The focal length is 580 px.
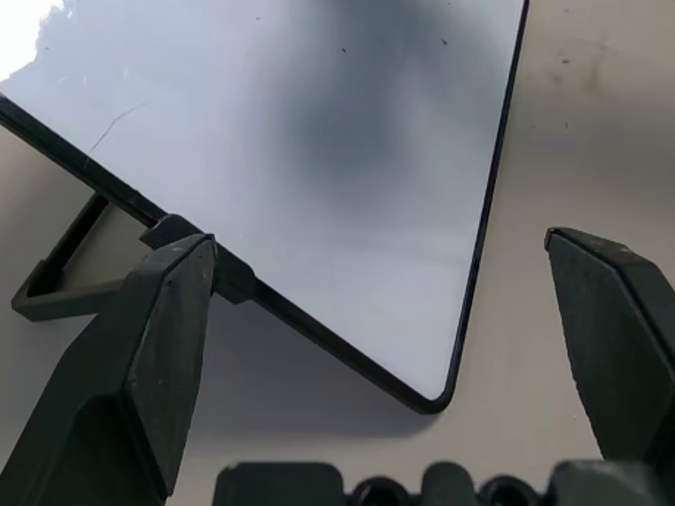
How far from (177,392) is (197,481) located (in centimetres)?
10.7

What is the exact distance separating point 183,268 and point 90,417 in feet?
0.103

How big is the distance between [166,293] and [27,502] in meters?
0.036

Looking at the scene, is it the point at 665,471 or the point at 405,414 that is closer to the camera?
the point at 665,471

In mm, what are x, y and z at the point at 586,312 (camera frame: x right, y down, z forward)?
(44, 10, 102)

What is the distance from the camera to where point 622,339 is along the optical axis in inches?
3.53

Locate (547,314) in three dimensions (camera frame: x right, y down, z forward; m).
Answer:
(0.080, 0.023, 0.222)

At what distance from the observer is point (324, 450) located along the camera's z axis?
0.624ft

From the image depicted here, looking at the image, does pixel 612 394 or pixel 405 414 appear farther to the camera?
pixel 405 414

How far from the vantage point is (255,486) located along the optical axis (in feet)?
0.201

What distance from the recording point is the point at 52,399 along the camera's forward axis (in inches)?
2.92

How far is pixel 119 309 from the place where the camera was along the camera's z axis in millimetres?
87

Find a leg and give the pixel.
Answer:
[66, 293]

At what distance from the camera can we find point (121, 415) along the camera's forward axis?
2.96 inches

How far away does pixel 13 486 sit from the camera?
64mm

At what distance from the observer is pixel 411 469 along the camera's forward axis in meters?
0.190

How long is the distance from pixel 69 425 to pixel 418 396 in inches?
5.48

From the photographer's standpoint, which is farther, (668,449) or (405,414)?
(405,414)
